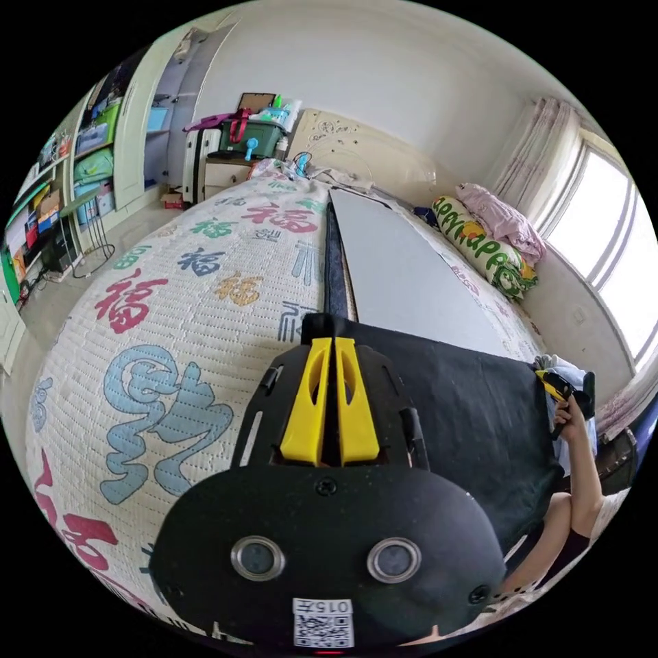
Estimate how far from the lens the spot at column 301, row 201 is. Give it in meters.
0.820 meters

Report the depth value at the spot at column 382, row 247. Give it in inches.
26.6 inches

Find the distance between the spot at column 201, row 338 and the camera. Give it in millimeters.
265 millimeters

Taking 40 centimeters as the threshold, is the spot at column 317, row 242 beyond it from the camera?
Yes

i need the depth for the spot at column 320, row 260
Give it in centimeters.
49.9 centimeters

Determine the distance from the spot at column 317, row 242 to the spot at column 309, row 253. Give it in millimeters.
99 millimeters

